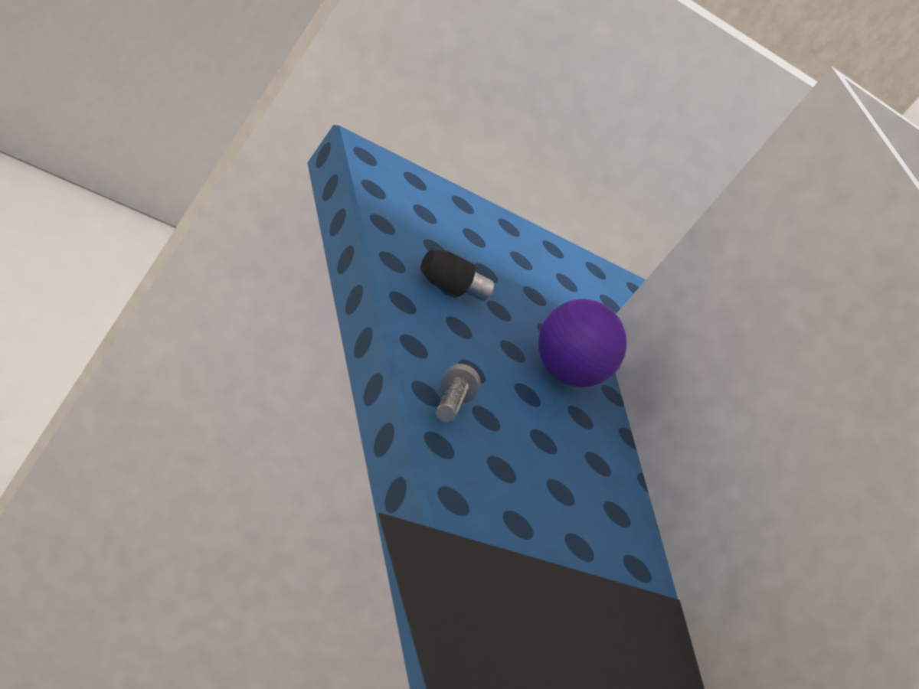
The range from the camera to the spot at pixel 747,145 is 843 millimetres.
A straight line from the spot at pixel 168,667 to the bolt at 457,390 would be 580 millimetres long.
Of the bolt at 457,390 and the spot at pixel 890,104, the one with the larger depth is the spot at pixel 890,104.
Of the two, the spot at pixel 857,296 and the spot at pixel 908,644, the one nearest the camera is the spot at pixel 908,644.
Between the ball at 582,342 and the plug at 456,275, the distance is 64 millimetres.
Measured from the camera, the spot at pixel 695,579 is 555 millimetres away.
